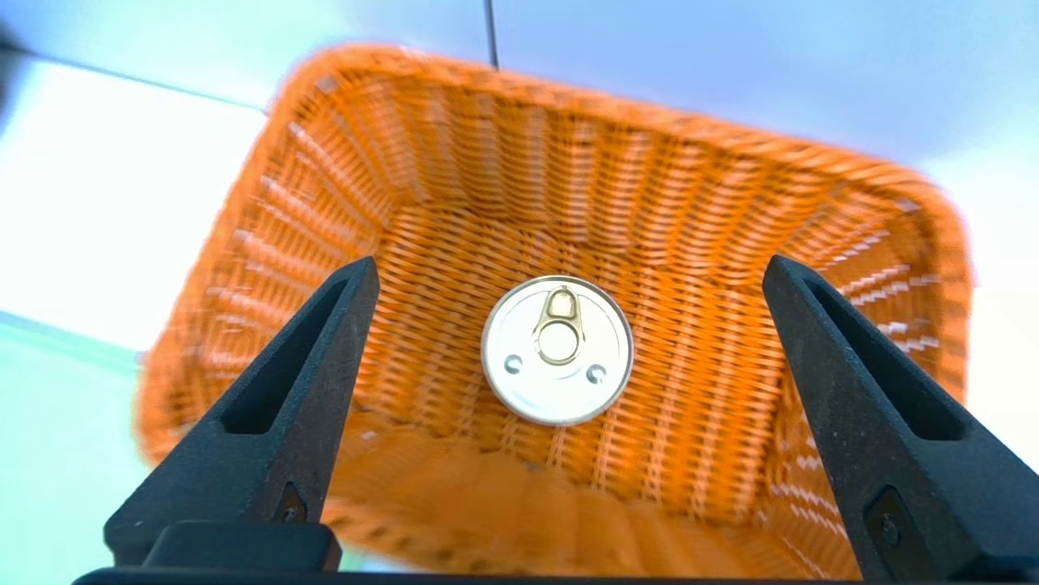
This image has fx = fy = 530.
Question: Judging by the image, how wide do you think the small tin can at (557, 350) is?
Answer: It's about 6.9 centimetres across.

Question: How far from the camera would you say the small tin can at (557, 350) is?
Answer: Its depth is about 24.0 centimetres.

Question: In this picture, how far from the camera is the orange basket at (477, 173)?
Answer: About 28.3 centimetres.

